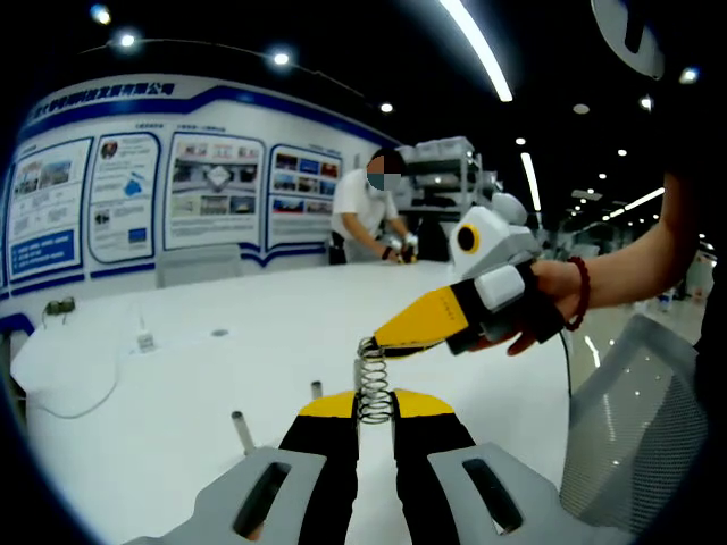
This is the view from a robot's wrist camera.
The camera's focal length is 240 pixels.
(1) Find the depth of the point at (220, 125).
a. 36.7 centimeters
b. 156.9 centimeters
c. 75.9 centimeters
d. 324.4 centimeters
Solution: b
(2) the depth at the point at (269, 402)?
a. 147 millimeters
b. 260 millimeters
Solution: b
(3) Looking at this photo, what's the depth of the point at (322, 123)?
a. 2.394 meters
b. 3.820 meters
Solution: a
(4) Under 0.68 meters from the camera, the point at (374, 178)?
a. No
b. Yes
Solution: a
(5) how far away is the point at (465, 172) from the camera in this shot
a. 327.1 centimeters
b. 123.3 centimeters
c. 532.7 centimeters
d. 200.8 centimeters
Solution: d
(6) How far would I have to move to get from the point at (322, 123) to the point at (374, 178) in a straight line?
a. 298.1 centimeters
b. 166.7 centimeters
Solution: b
